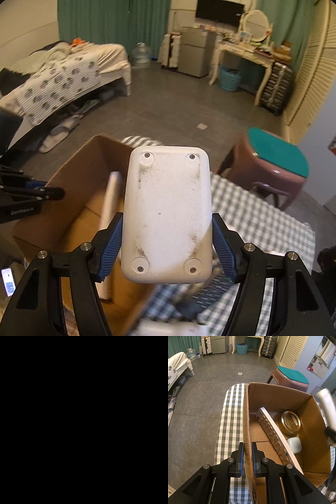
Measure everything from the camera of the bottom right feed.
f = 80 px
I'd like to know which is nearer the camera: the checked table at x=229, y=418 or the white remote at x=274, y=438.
the white remote
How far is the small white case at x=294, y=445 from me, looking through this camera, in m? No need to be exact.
around 0.19 m
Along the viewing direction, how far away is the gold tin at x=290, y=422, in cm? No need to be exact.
around 21 cm
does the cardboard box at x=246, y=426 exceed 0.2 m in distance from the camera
nope
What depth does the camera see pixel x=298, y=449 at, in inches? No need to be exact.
around 8 in
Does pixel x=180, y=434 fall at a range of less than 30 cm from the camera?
nope
